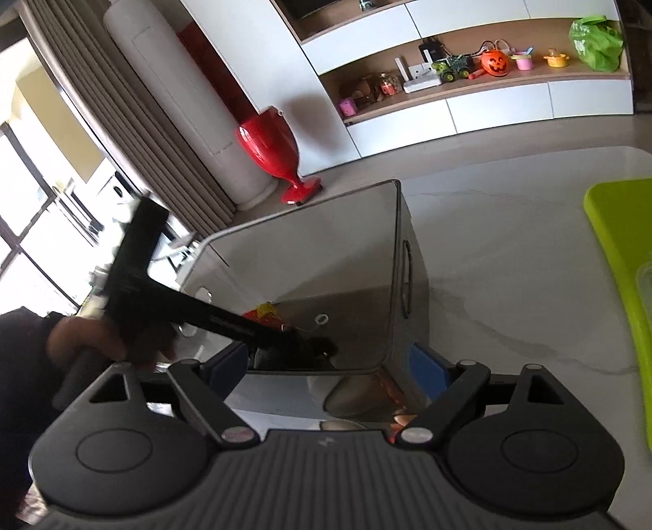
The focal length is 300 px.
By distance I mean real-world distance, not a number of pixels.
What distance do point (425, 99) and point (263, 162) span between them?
0.915 meters

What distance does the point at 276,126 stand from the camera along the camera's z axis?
1375 mm

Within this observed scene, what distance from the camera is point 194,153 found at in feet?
5.560

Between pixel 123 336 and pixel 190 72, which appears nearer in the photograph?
pixel 123 336

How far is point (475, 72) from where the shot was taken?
1.184 meters

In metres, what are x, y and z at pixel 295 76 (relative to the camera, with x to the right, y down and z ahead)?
(-0.190, -1.097, 1.373)

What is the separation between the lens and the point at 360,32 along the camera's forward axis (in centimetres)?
112.3

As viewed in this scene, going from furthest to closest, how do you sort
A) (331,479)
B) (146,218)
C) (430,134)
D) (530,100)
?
(430,134)
(530,100)
(146,218)
(331,479)

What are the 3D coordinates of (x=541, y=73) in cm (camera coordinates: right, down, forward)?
(106.3, -102.7, 96.9)

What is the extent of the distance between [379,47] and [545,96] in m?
0.885

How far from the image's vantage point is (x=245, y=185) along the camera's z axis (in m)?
1.874

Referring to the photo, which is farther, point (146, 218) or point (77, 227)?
point (77, 227)

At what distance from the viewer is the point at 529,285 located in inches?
9.71

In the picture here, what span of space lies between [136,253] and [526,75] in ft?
5.633

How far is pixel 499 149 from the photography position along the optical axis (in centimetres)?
115.0

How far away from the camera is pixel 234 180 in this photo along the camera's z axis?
184.0 centimetres

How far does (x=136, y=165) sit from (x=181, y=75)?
608mm
